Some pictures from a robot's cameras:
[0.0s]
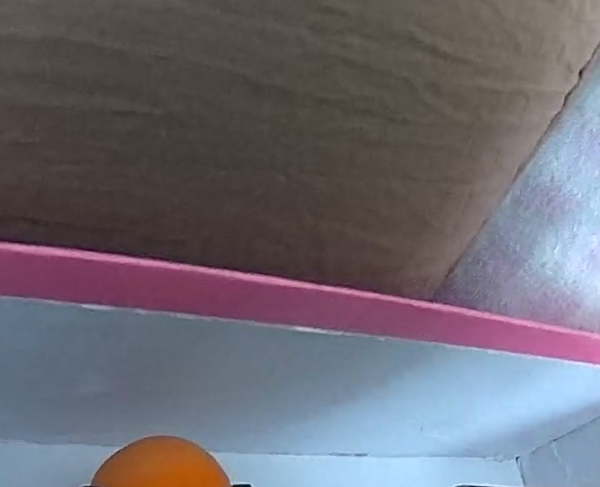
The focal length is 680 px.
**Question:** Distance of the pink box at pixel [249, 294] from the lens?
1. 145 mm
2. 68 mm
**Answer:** 1.

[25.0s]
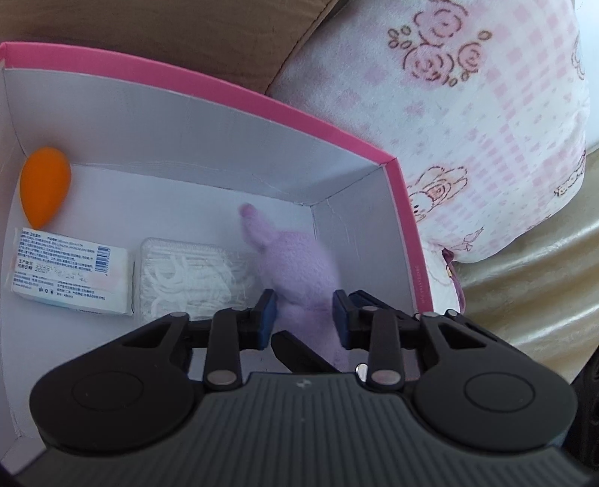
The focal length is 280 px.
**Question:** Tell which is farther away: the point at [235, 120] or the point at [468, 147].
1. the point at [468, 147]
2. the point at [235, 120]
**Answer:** 1.

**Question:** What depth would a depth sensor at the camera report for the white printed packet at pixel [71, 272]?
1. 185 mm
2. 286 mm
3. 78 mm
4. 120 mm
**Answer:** 4.

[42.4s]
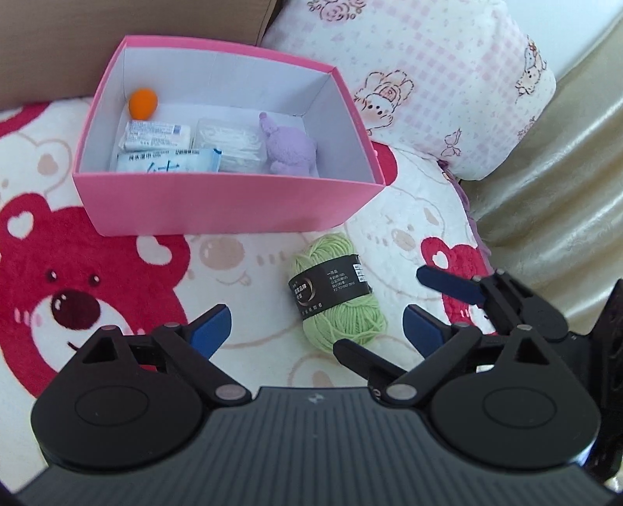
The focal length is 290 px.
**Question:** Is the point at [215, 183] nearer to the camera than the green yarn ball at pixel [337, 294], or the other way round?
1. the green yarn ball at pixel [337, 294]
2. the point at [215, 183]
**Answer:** 2.

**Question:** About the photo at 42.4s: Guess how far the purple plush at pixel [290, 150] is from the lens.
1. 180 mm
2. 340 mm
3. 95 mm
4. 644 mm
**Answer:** 2.

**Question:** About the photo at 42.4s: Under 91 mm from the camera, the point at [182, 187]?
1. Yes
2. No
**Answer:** 2.

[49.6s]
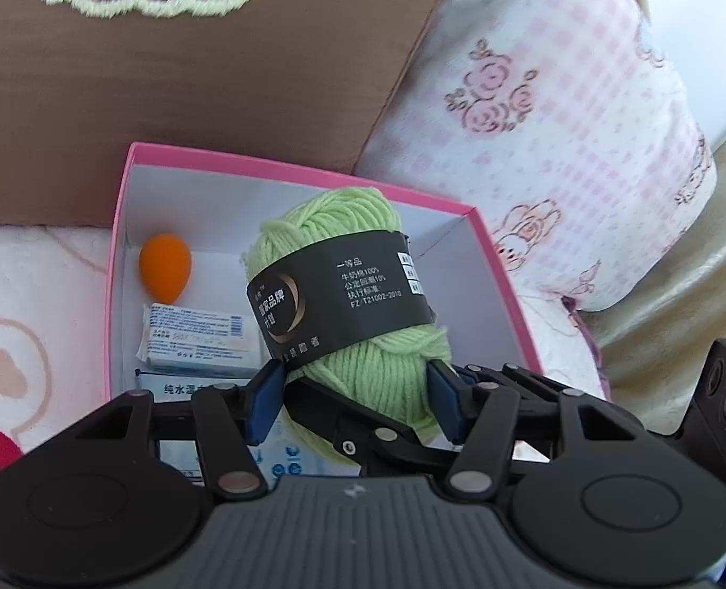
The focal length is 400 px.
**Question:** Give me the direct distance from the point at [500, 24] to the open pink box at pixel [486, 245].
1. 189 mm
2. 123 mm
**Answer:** 1.

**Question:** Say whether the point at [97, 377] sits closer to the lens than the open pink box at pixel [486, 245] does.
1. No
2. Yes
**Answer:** 2.

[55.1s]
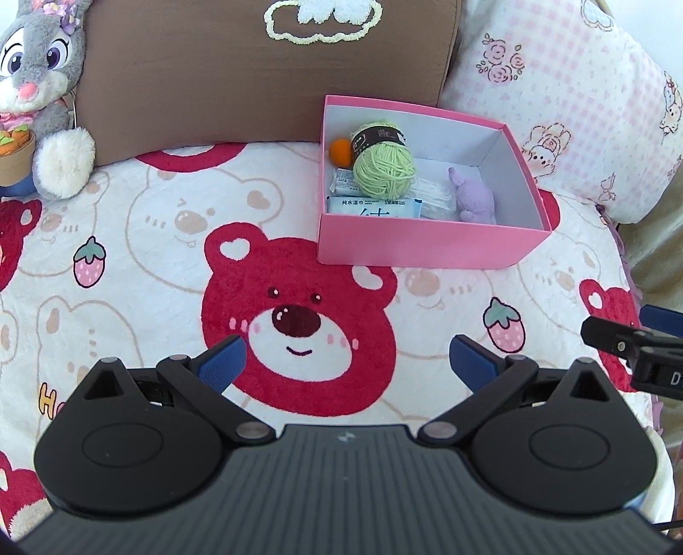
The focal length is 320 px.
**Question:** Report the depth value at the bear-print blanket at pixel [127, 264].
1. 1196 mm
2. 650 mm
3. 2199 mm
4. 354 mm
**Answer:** 4.

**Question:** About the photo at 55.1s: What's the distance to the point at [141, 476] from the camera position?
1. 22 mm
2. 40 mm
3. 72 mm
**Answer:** 2.

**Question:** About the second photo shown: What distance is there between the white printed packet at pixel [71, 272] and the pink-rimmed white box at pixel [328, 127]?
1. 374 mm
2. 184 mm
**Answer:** 2.

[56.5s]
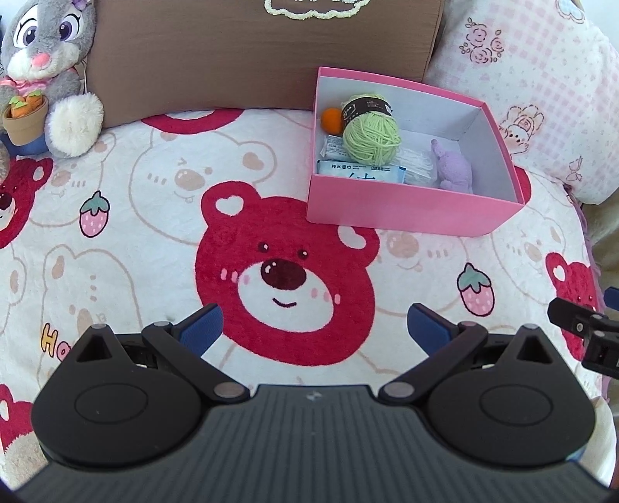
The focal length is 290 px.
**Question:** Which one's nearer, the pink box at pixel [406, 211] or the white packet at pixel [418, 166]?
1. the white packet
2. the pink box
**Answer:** 2.

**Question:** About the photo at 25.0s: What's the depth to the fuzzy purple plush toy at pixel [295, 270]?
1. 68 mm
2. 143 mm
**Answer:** 2.

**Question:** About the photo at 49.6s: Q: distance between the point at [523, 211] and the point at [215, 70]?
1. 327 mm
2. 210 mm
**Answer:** 1.

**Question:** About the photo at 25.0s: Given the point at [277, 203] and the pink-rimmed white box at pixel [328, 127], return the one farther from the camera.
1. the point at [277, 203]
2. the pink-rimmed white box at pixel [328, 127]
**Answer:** 1.

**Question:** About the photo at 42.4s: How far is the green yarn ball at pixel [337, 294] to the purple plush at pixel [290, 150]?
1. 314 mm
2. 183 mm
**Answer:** 2.

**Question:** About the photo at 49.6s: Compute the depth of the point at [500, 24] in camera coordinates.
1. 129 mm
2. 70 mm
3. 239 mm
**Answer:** 3.

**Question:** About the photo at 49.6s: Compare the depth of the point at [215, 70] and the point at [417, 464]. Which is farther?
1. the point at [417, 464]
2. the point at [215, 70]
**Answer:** 2.

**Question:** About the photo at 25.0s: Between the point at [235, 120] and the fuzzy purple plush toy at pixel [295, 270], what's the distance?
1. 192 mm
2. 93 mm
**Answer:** 2.

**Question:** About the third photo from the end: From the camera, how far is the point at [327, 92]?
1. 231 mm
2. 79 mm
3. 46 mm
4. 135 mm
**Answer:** 1.

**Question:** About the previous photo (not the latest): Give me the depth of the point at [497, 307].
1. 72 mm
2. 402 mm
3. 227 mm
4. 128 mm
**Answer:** 2.

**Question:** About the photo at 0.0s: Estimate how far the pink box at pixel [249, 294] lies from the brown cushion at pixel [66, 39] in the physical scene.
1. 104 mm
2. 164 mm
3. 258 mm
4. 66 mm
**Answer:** 4.

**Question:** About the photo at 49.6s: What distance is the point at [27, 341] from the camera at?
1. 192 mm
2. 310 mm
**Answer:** 1.

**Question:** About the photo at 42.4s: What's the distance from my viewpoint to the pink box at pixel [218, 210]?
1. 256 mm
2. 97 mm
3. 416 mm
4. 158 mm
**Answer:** 1.

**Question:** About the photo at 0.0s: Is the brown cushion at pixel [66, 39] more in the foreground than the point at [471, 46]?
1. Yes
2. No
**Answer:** 1.

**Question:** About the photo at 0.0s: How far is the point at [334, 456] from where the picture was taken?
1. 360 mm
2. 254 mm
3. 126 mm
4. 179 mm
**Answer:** 2.

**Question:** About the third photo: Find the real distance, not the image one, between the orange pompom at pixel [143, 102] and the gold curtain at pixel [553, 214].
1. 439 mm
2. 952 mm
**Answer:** 2.

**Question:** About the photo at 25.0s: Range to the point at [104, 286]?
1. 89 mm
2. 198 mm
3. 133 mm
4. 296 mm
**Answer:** 3.

